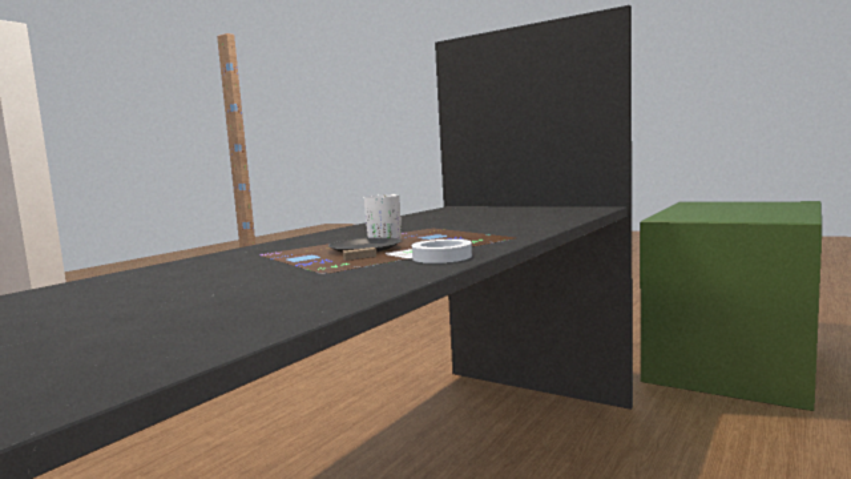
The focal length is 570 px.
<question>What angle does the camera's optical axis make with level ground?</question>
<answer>8°</answer>
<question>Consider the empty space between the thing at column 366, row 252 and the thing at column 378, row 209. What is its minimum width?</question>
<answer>6.3 in</answer>
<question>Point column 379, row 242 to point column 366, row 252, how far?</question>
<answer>6.1 in</answer>
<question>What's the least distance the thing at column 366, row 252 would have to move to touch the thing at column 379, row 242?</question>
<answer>0.5 in</answer>
